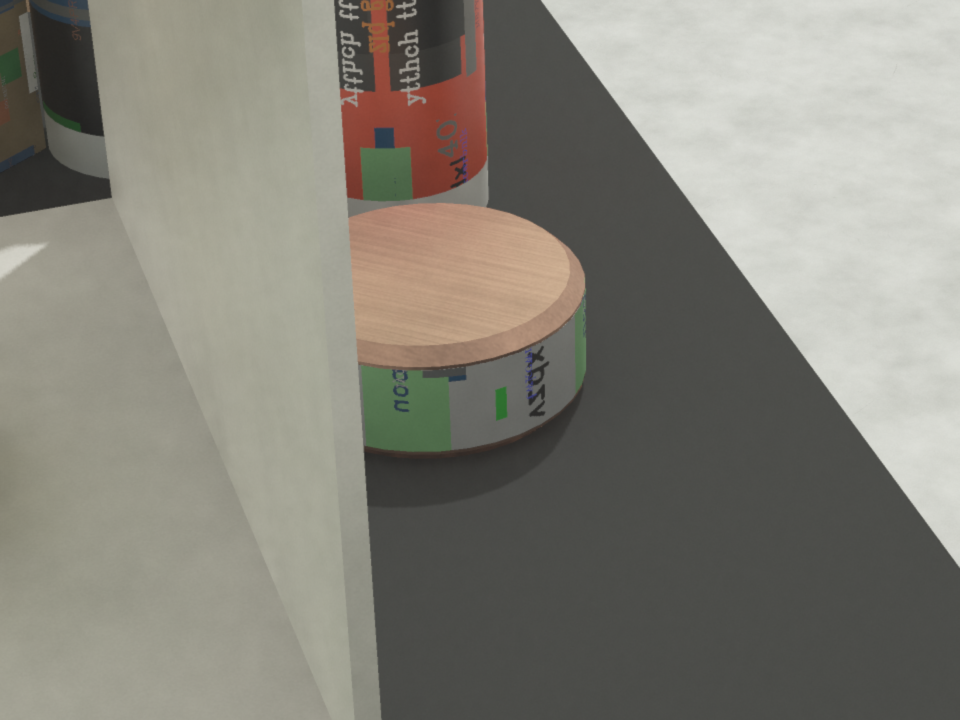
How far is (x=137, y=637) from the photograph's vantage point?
1.899 feet

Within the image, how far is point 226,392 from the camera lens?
2.007ft

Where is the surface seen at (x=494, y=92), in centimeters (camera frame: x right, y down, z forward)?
(0.5, -9.1, 83.6)

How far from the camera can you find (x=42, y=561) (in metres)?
0.606

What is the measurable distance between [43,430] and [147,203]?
0.244 feet

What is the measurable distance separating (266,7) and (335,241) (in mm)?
47

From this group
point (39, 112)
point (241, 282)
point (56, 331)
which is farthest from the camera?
point (39, 112)

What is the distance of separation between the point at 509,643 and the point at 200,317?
0.121 meters

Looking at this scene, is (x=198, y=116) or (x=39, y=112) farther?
(x=39, y=112)

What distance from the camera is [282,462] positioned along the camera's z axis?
1.804 feet

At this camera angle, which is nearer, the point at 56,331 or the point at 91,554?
the point at 91,554

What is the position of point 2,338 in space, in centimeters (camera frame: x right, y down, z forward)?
(-13.5, -0.6, 69.7)

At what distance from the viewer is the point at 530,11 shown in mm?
892

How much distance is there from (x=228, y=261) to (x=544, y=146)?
24.8 centimetres

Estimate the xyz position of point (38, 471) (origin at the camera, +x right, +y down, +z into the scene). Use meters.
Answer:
(-0.115, 0.029, 0.639)

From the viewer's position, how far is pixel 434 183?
741mm

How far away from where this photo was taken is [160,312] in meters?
0.706

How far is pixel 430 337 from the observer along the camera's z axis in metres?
0.634

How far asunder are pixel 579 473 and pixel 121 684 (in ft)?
0.459

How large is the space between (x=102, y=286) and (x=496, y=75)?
0.618 ft

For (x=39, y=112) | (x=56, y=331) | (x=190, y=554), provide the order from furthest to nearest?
1. (x=39, y=112)
2. (x=56, y=331)
3. (x=190, y=554)

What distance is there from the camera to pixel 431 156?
735 millimetres
